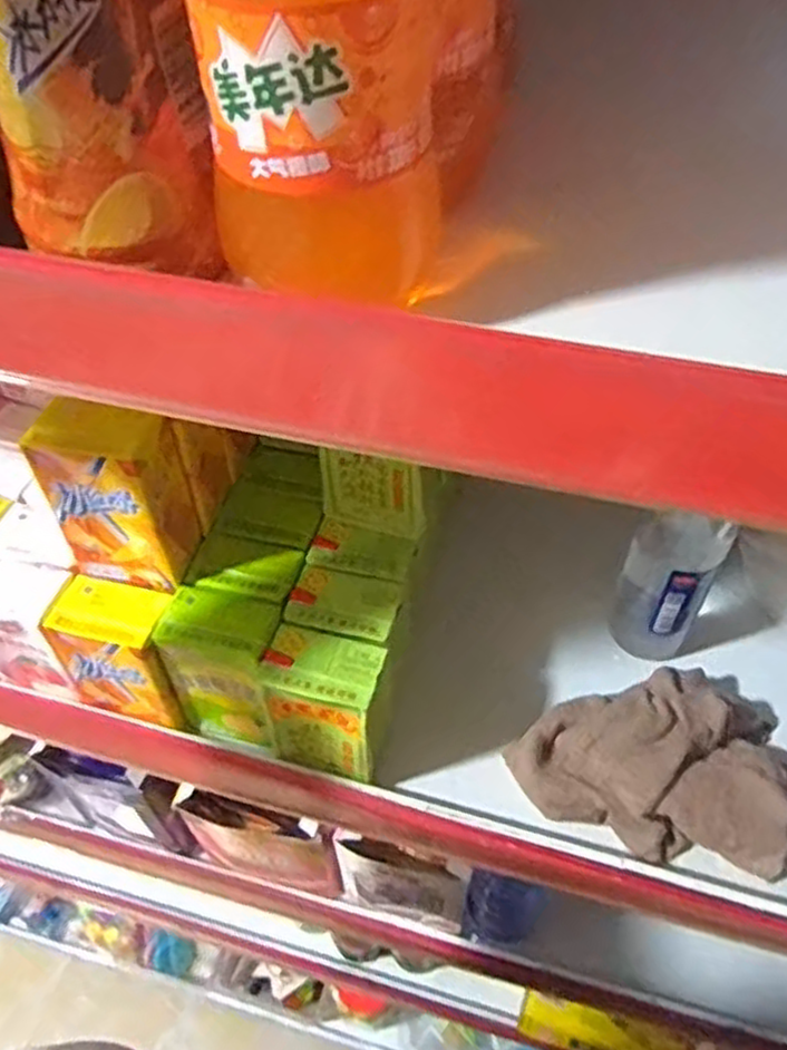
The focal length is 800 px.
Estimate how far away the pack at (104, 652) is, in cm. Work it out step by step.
Edges: (73, 577), (183, 729)
Real size: about 11.7 cm
Apparent size = sqrt((183 - 73)^2 + (729 - 577)^2) = 188 px
Depth = focal length * real size / apparent size = 800 * 11.7 / 188 = 49.8 cm
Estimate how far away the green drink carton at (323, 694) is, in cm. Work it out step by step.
Edges: (334, 636), (305, 767)
Real size: about 7.9 cm
Apparent size = sqrt((334 - 305)^2 + (767 - 636)^2) = 134 px
Depth = focal length * real size / apparent size = 800 * 7.9 / 134 = 47.2 cm
